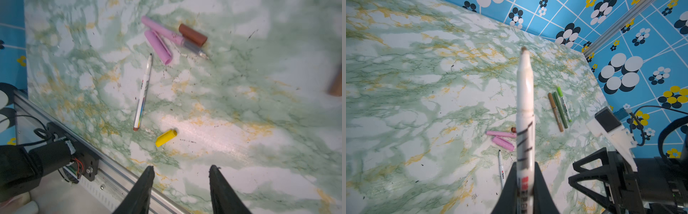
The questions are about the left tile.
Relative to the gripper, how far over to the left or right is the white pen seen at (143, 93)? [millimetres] For the white pen seen at (143, 93): 61 mm to the left.
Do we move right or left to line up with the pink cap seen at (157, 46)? Should be left.
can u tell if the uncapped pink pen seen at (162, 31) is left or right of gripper Left, no doubt.
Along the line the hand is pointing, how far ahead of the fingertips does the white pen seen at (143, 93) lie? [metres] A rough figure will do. 0.13 m more.
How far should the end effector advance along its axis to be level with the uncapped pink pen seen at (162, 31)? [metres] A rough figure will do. Still 0.14 m.
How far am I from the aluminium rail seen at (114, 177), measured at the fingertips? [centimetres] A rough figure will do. It measures 26 cm.
